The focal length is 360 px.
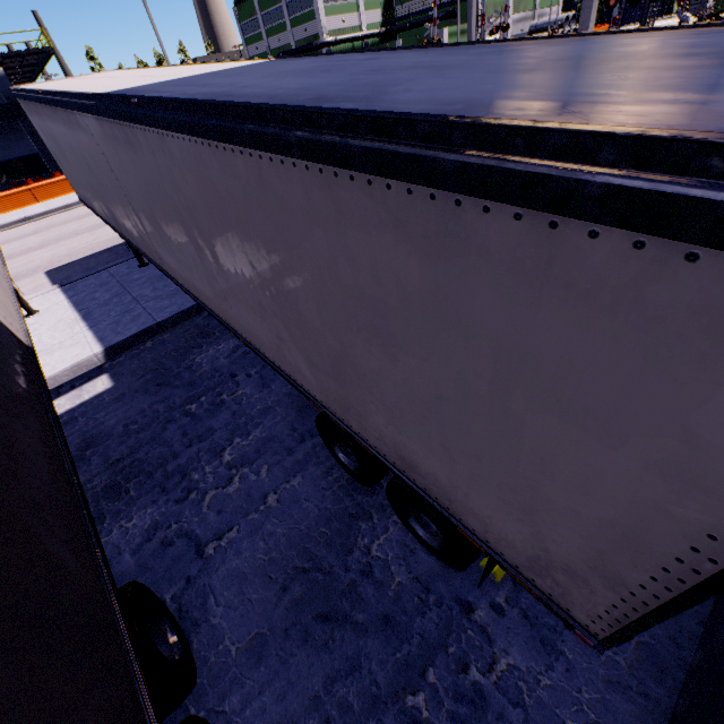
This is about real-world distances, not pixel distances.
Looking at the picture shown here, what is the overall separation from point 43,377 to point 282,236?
4.59 meters

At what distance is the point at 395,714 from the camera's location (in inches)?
121

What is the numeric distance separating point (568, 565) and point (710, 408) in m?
1.44

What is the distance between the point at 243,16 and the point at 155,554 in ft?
297

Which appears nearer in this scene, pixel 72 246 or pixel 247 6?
pixel 72 246

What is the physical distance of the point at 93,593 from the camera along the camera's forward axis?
2.61 metres

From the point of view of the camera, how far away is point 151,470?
5.27 meters

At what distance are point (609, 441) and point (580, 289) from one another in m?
0.65

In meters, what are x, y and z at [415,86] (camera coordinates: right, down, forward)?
(0.29, -1.48, 1.94)

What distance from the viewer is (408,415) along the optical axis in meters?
2.57

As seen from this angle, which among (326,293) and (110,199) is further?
(110,199)

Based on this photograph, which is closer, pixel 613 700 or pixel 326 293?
pixel 326 293

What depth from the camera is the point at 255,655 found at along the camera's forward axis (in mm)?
3498

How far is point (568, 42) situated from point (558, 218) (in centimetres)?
259

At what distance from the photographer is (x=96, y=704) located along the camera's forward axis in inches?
76.1

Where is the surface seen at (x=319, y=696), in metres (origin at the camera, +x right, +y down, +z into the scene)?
(-0.38, 2.98, 3.22)

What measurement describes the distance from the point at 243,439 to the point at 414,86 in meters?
4.87

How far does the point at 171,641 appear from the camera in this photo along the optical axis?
11.1ft

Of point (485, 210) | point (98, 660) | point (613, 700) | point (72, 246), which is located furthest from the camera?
point (72, 246)

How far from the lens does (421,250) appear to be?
1620 mm

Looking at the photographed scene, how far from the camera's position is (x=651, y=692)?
2.97 meters

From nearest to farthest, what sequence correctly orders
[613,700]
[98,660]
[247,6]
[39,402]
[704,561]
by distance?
1. [704,561]
2. [98,660]
3. [613,700]
4. [39,402]
5. [247,6]

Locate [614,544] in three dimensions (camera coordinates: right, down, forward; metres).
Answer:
(1.19, 0.86, 1.71)
